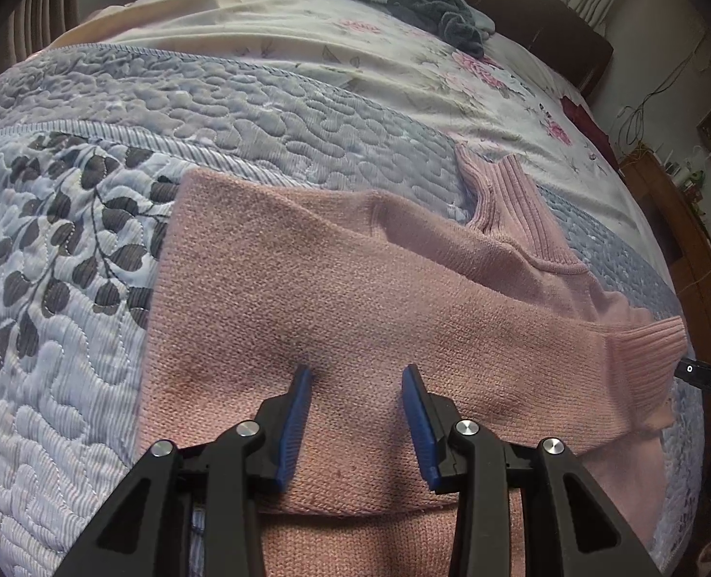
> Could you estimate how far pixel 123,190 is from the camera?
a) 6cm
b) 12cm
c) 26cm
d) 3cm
b)
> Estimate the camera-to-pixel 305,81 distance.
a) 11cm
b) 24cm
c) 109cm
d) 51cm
b)
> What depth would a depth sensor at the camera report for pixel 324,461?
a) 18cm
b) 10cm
b)
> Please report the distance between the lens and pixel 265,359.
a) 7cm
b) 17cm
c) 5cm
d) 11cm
d)
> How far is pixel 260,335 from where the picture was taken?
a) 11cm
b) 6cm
a)
